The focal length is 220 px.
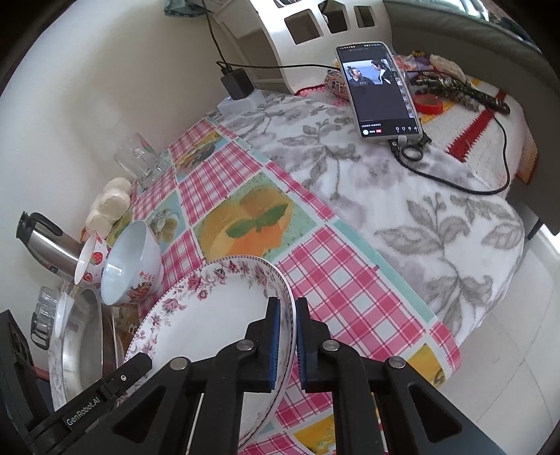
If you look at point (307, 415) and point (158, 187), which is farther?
point (158, 187)

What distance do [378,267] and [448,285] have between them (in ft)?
0.195

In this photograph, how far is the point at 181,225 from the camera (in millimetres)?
275

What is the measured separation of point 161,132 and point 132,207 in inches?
10.84

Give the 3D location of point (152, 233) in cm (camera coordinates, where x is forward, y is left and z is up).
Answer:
(21.3, 15.0, 1.5)

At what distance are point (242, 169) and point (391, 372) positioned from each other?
0.929 ft

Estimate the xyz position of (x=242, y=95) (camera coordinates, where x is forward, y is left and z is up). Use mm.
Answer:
(372, 88, 324)

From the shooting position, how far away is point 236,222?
0.764ft

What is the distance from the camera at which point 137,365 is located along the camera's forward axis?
135 millimetres

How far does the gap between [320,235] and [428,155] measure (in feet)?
0.502

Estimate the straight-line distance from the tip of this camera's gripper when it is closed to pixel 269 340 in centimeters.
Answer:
4.5

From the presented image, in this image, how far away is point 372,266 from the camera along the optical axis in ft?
0.508

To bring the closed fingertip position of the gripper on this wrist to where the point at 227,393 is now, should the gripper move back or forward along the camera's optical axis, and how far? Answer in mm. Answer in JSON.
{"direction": "back", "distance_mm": 78}

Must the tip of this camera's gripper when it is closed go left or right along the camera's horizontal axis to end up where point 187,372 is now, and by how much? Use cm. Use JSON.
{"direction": "left", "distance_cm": 3.5}

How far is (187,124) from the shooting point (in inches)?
20.99

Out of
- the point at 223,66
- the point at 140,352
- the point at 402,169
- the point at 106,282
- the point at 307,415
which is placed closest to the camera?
the point at 307,415

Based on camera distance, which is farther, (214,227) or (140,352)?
(214,227)

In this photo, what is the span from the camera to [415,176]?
0.176 m

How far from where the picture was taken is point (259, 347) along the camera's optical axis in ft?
0.264

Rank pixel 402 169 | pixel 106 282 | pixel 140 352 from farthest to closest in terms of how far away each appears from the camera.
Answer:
pixel 106 282, pixel 402 169, pixel 140 352

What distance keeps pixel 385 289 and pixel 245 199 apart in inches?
7.08

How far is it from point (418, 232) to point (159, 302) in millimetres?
255

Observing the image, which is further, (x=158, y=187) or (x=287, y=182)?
(x=158, y=187)

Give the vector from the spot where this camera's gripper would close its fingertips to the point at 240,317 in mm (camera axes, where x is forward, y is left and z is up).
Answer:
(41, 37, -22)

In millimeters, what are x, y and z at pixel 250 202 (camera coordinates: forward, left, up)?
(239, 38, 51)

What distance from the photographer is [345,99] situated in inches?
11.82

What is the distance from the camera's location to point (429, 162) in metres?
0.176
